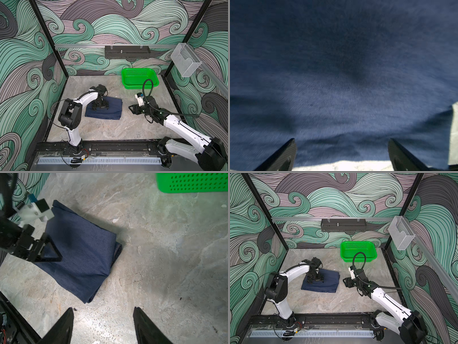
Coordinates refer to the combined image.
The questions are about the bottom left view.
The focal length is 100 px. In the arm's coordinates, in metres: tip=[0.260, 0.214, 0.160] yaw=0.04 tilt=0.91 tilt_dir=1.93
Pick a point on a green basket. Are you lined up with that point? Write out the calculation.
Green basket: at (194, 183)
Spot straight below the gripper: (126, 303)
Error right in the image ≈ 0.176 m
Error up in the image ≈ 0.231 m
Image right, in the arm's axes = (cos(yaw), sin(yaw)) = (cos(0.04), sin(0.04)) = (0.999, 0.040)
Image up, in the arm's axes = (-sin(yaw), cos(yaw)) = (-0.040, 0.999)
Move = error right · image right + error up · image up = 0.176 · (0.999, 0.040) + 0.231 · (-0.040, 0.999) = (0.167, 0.238) m
Target = tip + move = (0.260, 0.214) + (0.167, 0.238) = (0.427, 0.452) m
Distance to move = √(0.167² + 0.238²) = 0.291 m
Lined up (within 0.02 m)? 0.291 ≥ 0.02, so no
